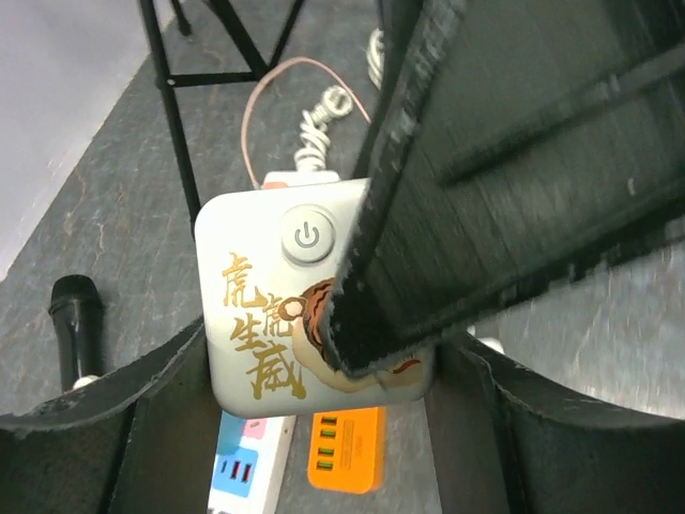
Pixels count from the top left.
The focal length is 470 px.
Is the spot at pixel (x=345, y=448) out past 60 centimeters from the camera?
Nope.
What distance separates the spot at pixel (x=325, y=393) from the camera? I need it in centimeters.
11.1 centimeters.
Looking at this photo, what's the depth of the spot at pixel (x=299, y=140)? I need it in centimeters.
50.9 centimeters.
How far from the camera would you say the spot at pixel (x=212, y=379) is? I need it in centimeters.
11.4 centimeters.
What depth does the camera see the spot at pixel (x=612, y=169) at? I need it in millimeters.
72 millimeters.
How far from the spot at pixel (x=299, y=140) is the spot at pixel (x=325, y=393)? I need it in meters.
0.431 meters.
